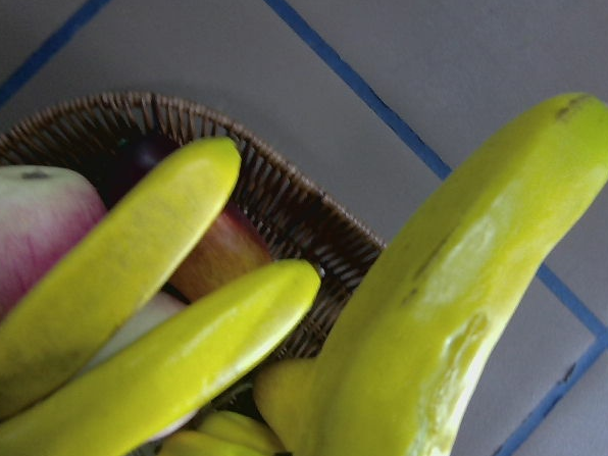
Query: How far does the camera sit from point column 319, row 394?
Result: roughly 5.2 inches
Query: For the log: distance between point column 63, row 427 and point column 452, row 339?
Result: roughly 6.3 inches
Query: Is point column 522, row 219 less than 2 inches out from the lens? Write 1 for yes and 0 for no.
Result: 0
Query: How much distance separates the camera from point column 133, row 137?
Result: roughly 10.6 inches
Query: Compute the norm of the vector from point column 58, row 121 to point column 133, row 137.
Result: roughly 1.6 inches
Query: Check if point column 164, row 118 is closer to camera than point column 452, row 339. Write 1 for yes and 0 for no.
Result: 0
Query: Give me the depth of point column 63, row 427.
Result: roughly 7.5 inches
